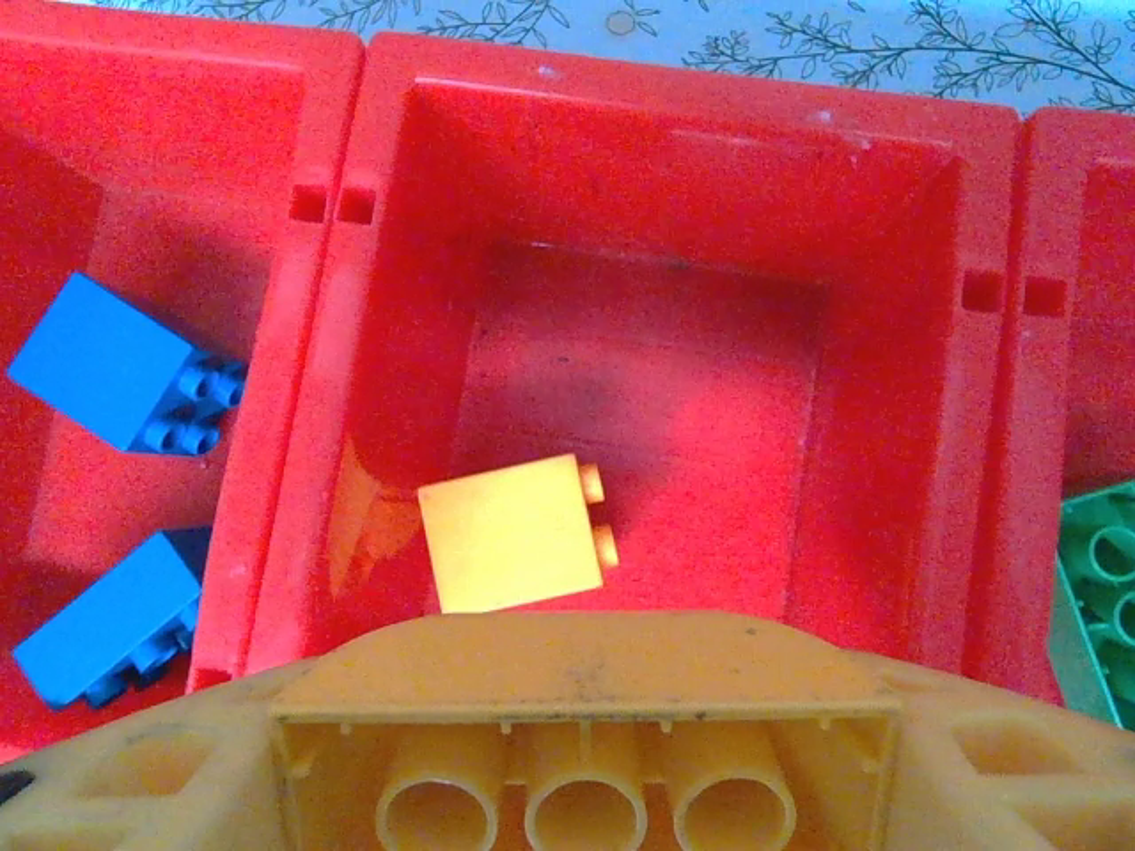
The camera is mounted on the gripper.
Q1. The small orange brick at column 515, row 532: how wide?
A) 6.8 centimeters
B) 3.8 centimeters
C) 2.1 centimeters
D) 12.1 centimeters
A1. B

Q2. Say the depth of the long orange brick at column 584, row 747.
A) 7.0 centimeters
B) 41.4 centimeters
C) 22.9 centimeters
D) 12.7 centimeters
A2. A

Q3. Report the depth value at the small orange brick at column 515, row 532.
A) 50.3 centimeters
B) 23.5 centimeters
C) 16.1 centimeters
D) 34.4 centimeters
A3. C

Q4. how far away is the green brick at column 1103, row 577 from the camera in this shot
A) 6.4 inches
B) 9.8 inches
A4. A

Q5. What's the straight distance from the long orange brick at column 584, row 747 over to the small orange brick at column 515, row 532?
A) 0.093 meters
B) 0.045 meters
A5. A

